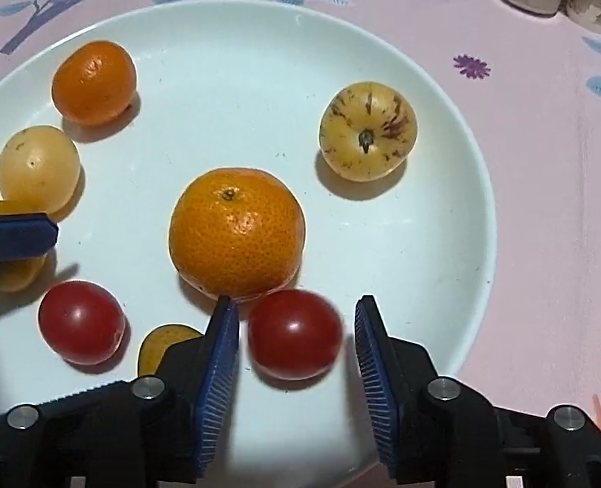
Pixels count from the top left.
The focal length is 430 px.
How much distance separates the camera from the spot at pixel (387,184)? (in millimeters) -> 184
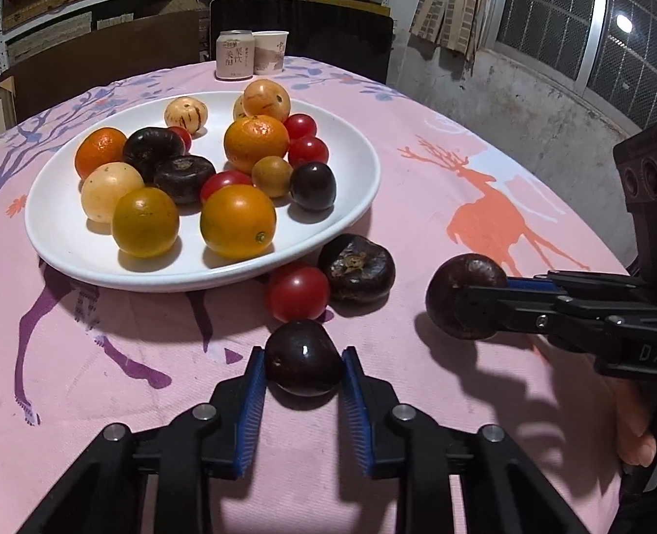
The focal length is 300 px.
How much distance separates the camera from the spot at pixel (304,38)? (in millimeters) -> 2035
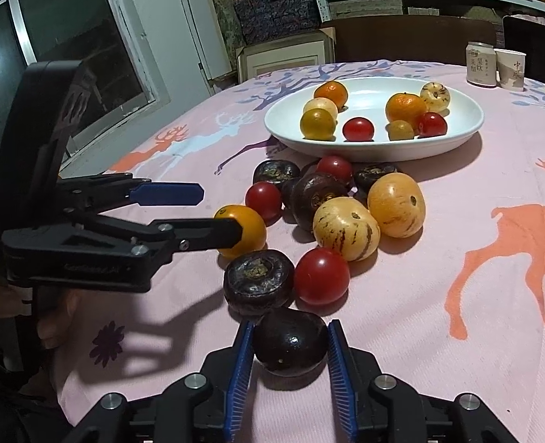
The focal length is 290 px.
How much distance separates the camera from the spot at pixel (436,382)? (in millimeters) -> 97
